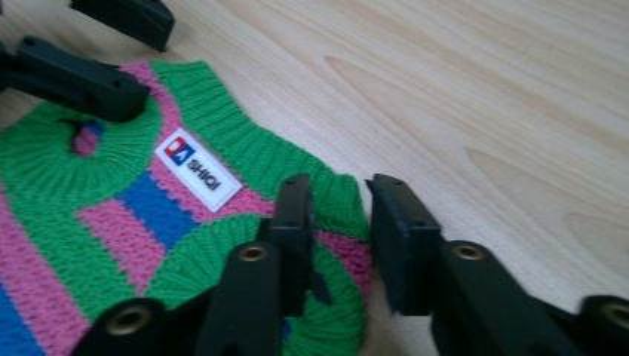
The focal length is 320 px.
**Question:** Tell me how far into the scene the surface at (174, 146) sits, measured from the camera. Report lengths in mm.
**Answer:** 113 mm

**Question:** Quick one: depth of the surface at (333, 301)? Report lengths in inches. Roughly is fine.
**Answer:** 3 in

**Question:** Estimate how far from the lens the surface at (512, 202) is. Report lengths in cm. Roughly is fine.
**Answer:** 12 cm

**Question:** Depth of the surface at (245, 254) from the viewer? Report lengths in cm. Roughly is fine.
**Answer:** 7 cm

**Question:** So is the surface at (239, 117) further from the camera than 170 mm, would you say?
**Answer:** nope

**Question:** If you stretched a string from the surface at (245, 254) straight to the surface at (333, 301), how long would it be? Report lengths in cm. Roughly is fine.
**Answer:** 3 cm

